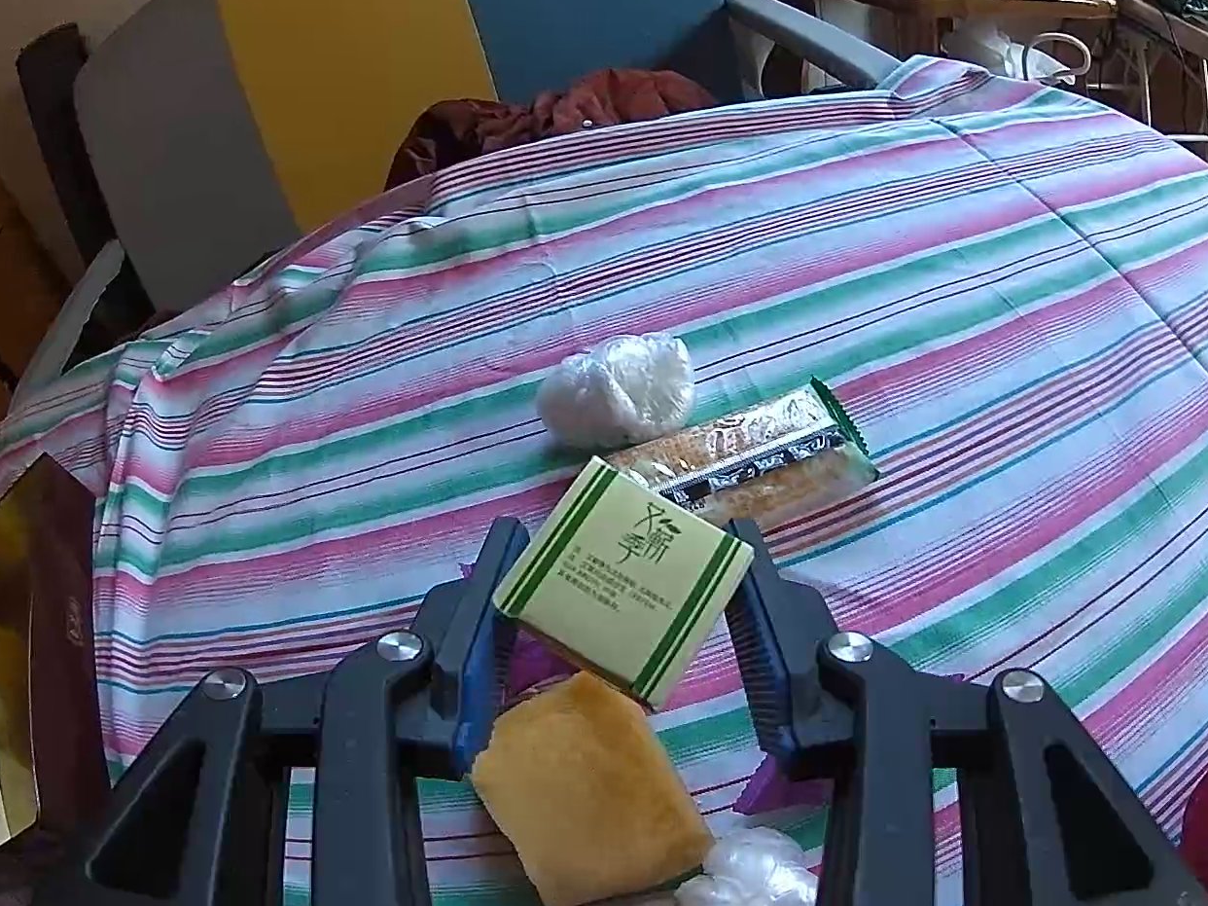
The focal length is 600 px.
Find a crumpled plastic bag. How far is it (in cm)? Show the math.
Pixel: (617, 394)
Endpoints: (540, 417), (694, 370)
Apparent span = √((694 - 540)² + (417 - 370)²) = 161 px
Real span ≈ 7.0 cm
Depth = focal length × real span / apparent span = 600 × 7.0 / 161 = 26.1 cm
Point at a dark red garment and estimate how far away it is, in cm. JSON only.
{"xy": [558, 112], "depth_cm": 52.1}
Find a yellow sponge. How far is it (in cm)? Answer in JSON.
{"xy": [583, 793], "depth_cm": 14.0}
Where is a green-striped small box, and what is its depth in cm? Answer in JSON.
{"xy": [626, 594], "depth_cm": 8.5}
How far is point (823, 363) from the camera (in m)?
0.27
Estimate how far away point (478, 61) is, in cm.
77.8
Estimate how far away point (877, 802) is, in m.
0.05
